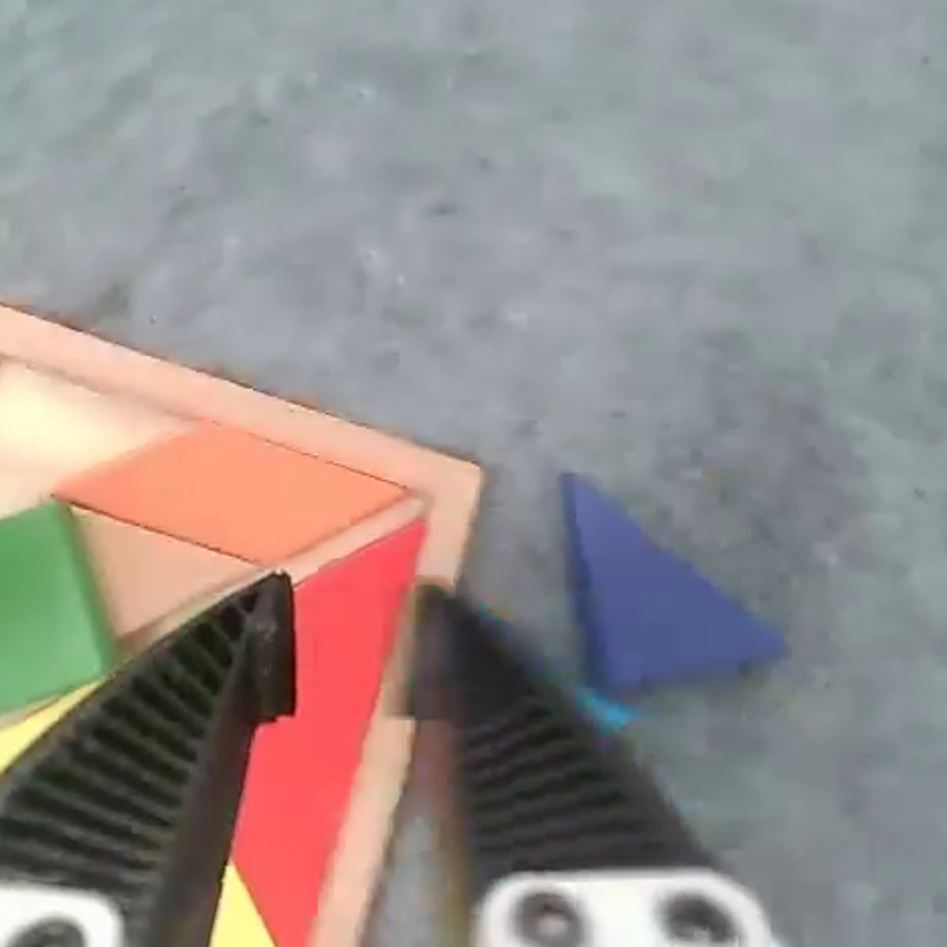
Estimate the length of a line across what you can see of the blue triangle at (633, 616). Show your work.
True span ≈ 3.3 cm
Edge pixels: (590, 671), (679, 559)
Apparent span = √((679 − 590)² + (671 − 559)²) = 143 px
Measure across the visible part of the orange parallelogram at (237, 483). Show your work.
True span ≈ 2.6 cm
Edge pixels: (216, 550), (252, 436)
Apparent span = √((252 − 216)² + (550 − 436)²) = 120 px
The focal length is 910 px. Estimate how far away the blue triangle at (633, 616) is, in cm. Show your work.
Distance = focal length × true span / apparent span = 910 × 3.3 / 143 = 21.0 cm
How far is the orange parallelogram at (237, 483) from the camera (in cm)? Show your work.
Distance = focal length × true span / apparent span = 910 × 2.6 / 120 = 19.7 cm
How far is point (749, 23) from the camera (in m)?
0.245
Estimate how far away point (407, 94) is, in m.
0.229
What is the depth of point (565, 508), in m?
0.216
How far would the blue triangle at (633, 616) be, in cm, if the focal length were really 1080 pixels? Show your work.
Distance = focal length × true span / apparent span = 1080 × 3.3 / 143 = 24.9 cm
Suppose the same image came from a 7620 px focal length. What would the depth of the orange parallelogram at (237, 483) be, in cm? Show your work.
Distance = focal length × true span / apparent span = 7620 × 2.6 / 120 = 165.1 cm
